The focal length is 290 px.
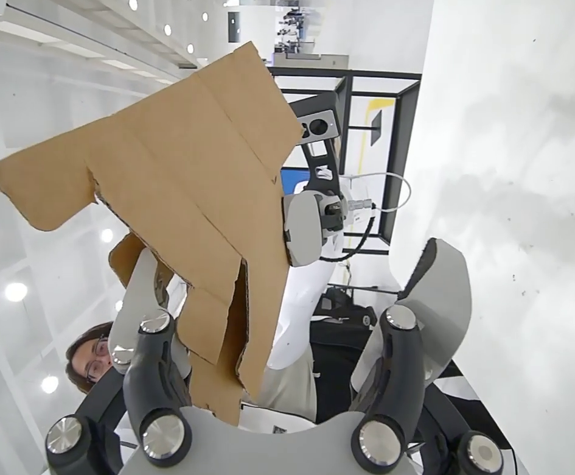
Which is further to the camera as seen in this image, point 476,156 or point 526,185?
point 476,156

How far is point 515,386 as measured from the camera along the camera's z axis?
1.006 feet

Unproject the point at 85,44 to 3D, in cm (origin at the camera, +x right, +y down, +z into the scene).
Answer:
(-266.8, -253.6, 360.3)

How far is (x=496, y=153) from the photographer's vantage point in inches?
13.88

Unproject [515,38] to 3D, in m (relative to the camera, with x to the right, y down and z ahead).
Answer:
(0.260, -0.227, 0.314)

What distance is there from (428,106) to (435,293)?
0.54 m

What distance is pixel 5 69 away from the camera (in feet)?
10.17

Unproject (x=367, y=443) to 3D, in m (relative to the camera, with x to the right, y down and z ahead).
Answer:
(0.015, 0.041, 0.057)

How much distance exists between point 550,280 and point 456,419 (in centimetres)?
28.0

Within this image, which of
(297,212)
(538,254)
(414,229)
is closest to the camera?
(297,212)

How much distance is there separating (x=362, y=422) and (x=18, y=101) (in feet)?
15.98

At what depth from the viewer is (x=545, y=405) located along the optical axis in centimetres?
26.7

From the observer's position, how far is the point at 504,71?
335 mm

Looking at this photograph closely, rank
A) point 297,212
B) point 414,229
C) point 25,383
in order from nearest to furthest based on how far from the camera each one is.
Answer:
1. point 297,212
2. point 414,229
3. point 25,383

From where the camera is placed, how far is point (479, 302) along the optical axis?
1.235 ft

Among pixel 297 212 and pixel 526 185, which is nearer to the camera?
pixel 297 212

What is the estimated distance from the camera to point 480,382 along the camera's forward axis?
1.194ft

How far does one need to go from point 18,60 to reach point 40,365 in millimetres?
3842

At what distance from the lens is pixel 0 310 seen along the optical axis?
3230mm

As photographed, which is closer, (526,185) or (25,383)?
(526,185)

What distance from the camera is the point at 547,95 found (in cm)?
27.5

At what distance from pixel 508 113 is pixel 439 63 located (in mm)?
222

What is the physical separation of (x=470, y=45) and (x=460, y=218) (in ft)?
0.81
